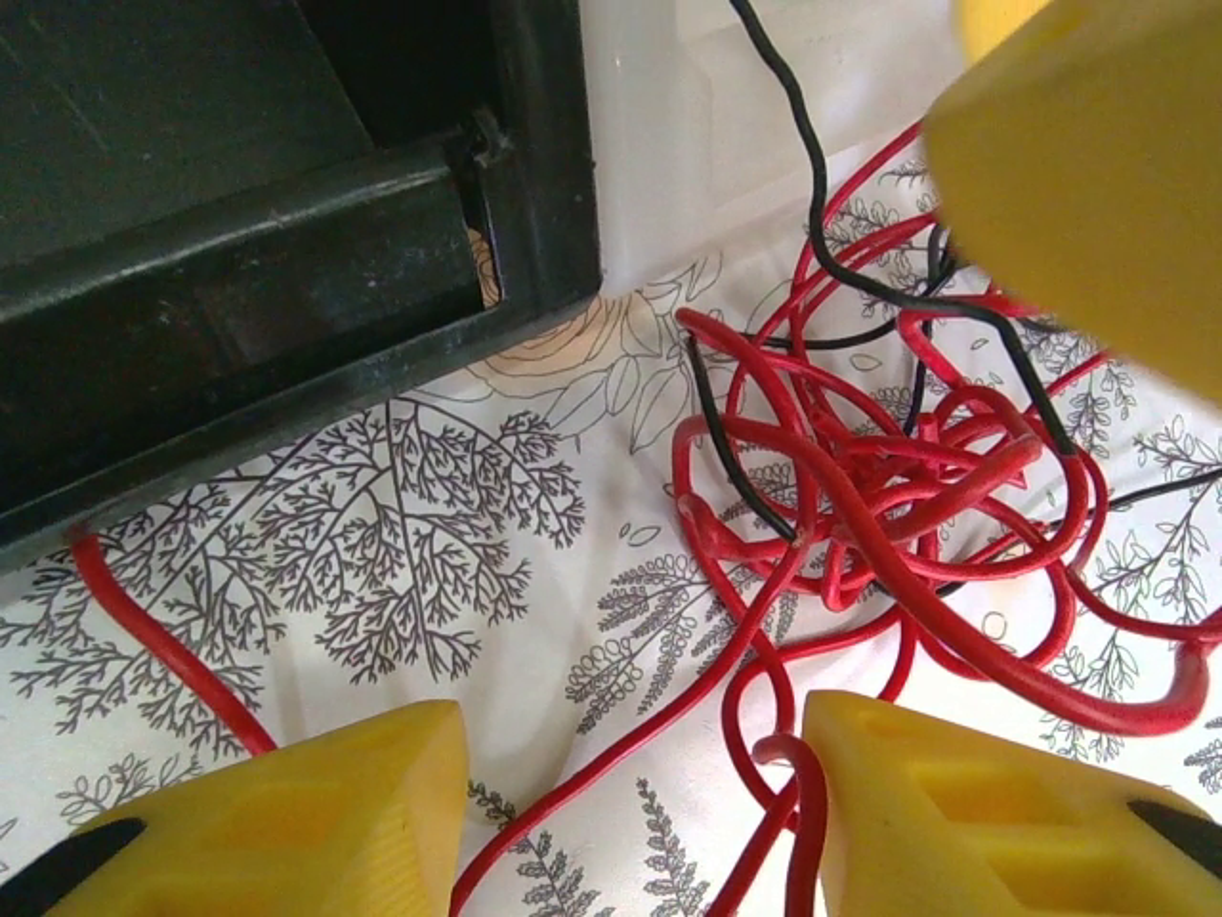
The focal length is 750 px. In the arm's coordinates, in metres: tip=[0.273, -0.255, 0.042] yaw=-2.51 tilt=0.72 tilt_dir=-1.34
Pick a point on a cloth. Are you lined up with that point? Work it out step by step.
Cloth: at (468, 543)
Where the gripper would land if lowered straight down: (578, 707)
Gap right in the picture ≈ -0.018 m
Gap up in the picture ≈ 0.026 m
Picture right, in the arm's axes = (cos(yaw), sin(yaw)) = (cos(-2.51), sin(-2.51)) = (-0.807, -0.590)
Picture up, in the arm's axes = (-sin(yaw), cos(yaw)) = (0.590, -0.807)
Move = gap right × picture right + gap up × picture up = -0.018 × (-0.807, -0.590) + 0.026 × (0.590, -0.807) = (0.030, -0.010) m
Goal = tip + move = (0.273, -0.255) + (0.030, -0.010) = (0.303, -0.265) m
Length of the move = √(0.030² + (-0.010)²) = 0.032 m
Lined up (within 0.02 m)? 0.032 ≥ 0.02, so no
